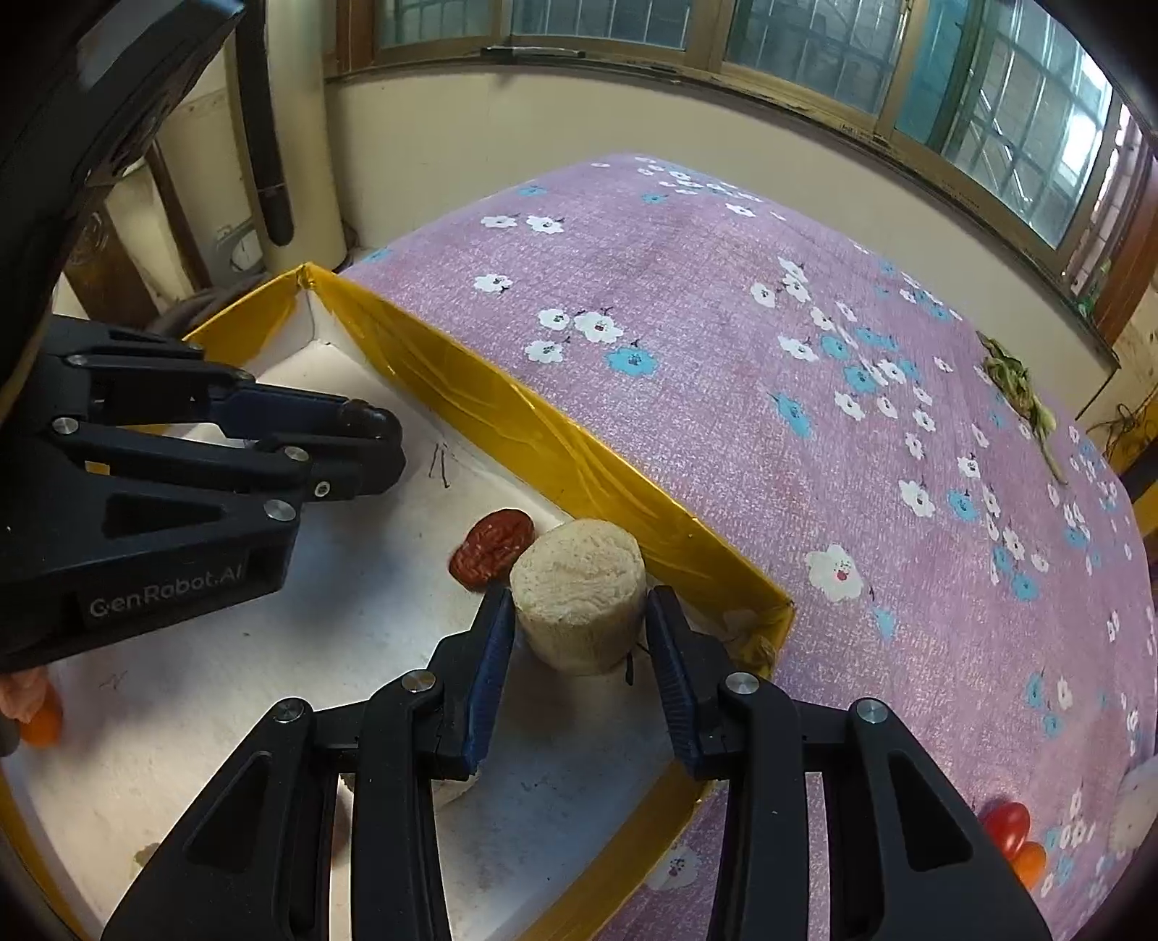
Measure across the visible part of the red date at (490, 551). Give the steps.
Physical size ≈ 2.9 cm
Edges: (463, 587), (521, 511)
Apparent size = √((521 − 463)² + (587 − 511)²) = 96 px
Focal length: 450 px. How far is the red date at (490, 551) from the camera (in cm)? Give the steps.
Distance = focal length × physical size / apparent size = 450 × 2.9 / 96 = 13.6 cm
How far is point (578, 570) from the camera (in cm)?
11.0
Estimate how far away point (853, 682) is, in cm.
12.6
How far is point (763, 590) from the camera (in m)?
0.106
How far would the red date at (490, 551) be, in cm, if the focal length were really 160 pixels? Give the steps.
Distance = focal length × physical size / apparent size = 160 × 2.9 / 96 = 4.8 cm
